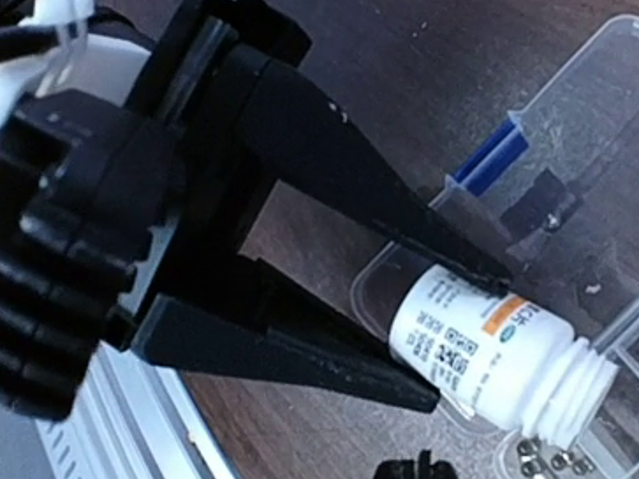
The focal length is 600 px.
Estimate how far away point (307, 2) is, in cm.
29.7
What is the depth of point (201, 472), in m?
0.231
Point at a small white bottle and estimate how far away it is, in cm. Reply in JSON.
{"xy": [513, 361], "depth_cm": 13.4}
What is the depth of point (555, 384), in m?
0.130
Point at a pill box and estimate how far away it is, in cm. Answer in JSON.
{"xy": [615, 191], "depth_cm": 18.8}
